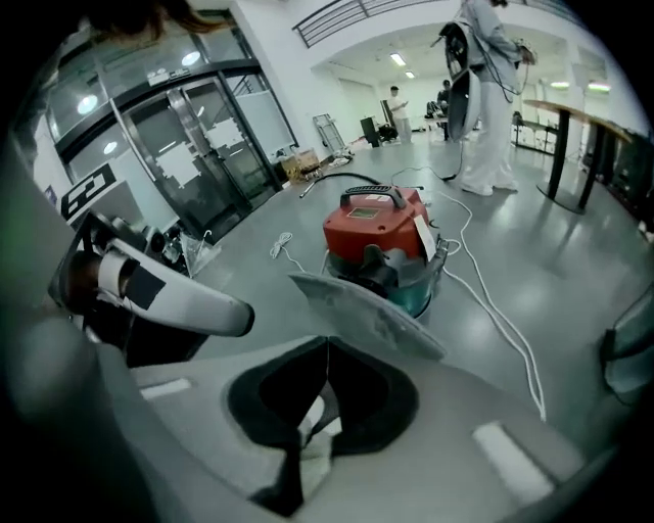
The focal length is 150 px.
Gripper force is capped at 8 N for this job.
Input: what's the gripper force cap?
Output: 8 N
Input: The vacuum cleaner at x=375, y=230 — depth, in mm?
Output: 250 mm
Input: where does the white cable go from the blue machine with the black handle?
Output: The machine is red, not blue
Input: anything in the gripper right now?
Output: Nothing clearly visible in it
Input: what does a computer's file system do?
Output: It organizes how data is stored and retrieved as files on a storage device.
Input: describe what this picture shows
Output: A wide fisheye view of a bright indoor hall with a red machine with a black handle on a grey floor, white cables, glass doors on the left and people in the background.
